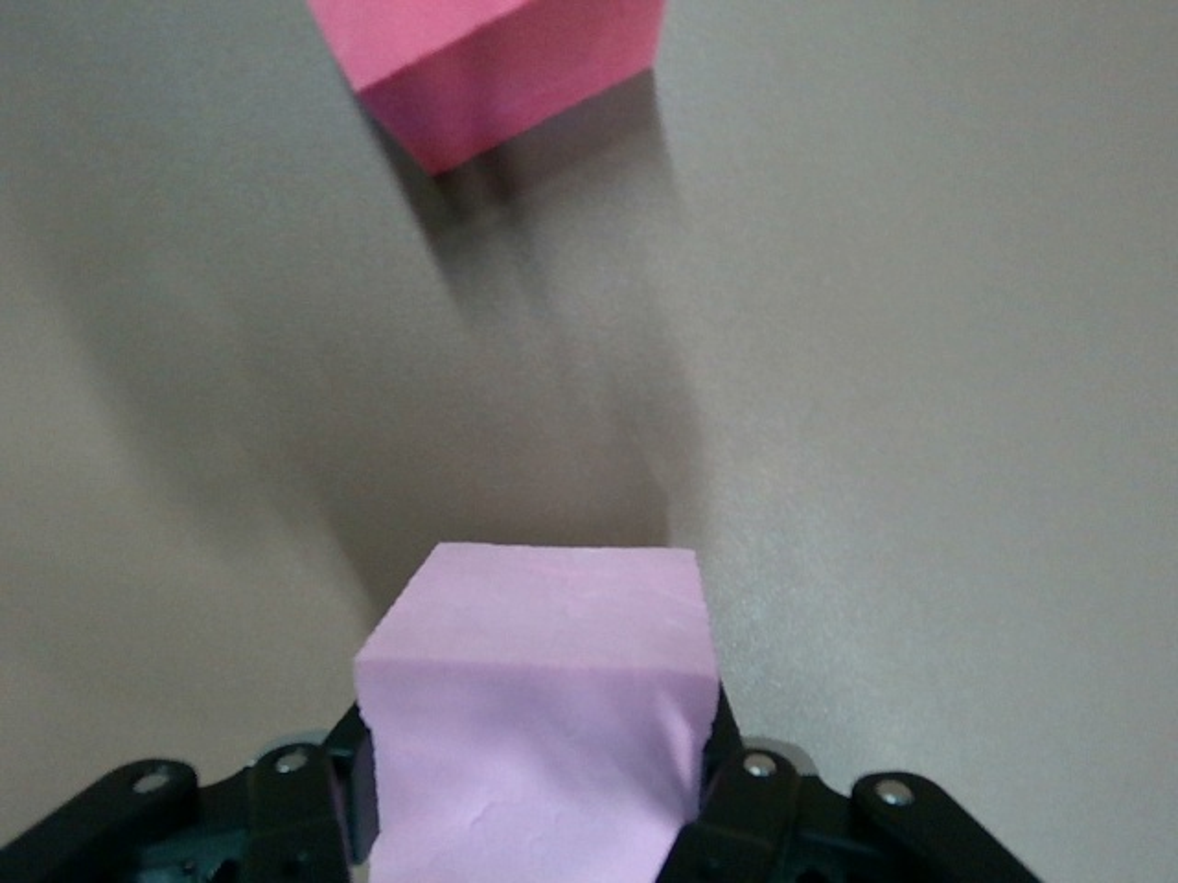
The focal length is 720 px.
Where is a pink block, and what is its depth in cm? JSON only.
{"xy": [538, 685], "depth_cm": 11.9}
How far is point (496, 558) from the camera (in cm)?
16.5
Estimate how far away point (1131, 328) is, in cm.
18.0
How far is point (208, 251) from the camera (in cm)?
17.5
